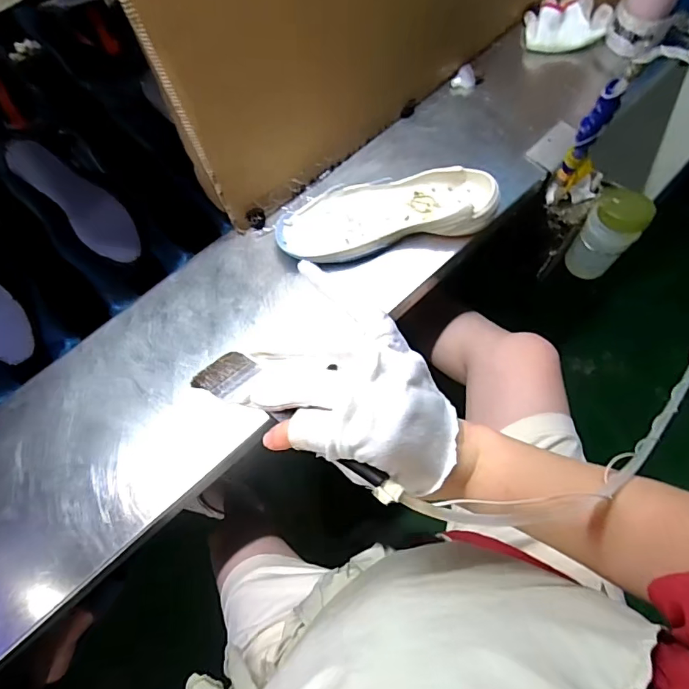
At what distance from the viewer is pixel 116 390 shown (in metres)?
0.549

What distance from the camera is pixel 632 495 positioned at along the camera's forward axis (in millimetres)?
287

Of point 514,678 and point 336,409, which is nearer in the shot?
point 514,678

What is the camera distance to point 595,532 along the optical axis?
0.282 m

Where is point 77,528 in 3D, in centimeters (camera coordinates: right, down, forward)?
(-29.4, 20.3, 51.0)

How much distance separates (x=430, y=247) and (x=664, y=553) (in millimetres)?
437

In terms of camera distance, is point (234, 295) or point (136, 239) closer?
point (234, 295)

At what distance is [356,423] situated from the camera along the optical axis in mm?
249

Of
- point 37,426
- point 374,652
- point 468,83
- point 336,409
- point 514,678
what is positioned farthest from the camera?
point 468,83

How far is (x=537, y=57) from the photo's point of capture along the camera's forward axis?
76.5 cm

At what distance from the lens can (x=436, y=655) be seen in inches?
7.65

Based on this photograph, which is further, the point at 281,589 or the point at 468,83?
the point at 468,83

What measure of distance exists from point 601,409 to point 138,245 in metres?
1.282

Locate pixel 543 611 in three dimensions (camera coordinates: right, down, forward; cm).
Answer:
(9.7, 12.9, 22.4)

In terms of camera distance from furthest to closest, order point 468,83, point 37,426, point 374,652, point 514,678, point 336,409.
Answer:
1. point 468,83
2. point 37,426
3. point 336,409
4. point 374,652
5. point 514,678

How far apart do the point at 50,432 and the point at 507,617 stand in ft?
1.740

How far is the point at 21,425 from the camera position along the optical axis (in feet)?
1.806

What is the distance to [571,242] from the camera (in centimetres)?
76.1

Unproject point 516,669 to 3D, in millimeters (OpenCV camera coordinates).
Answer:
(68, 128, 182)

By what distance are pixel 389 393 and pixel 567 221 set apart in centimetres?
57.9

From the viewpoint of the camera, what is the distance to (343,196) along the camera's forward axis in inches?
24.37

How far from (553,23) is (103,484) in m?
0.920

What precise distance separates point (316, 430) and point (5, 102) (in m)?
0.880
